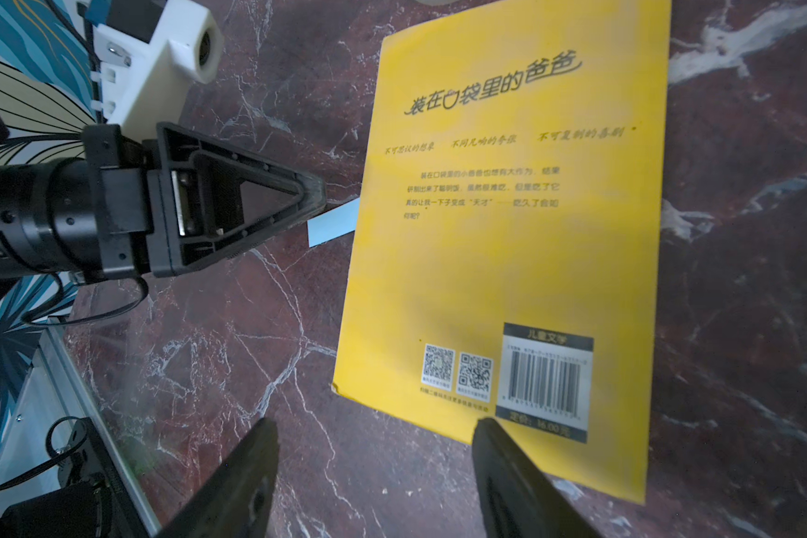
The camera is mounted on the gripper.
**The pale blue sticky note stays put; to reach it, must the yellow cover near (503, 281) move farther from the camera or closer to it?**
Farther.

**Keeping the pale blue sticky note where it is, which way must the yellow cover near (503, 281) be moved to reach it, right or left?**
Left.

